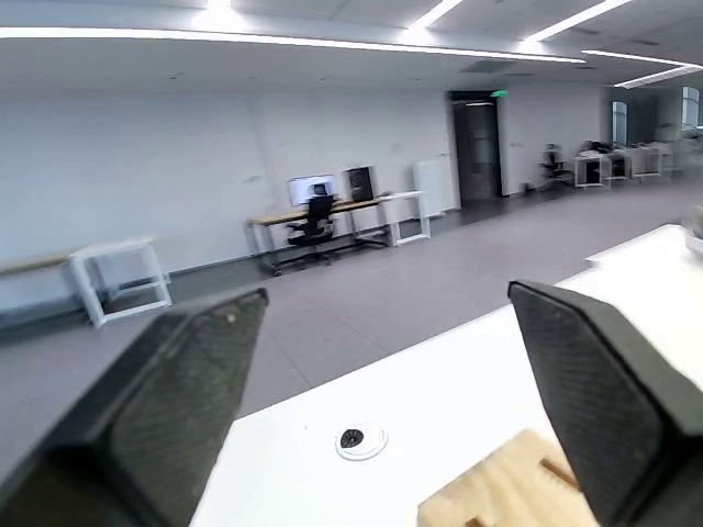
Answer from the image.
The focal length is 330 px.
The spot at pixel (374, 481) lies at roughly thirty centimetres from the camera.
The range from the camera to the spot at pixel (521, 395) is thirty-eight centimetres.
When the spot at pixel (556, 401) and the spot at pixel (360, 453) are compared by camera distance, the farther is the spot at pixel (360, 453).
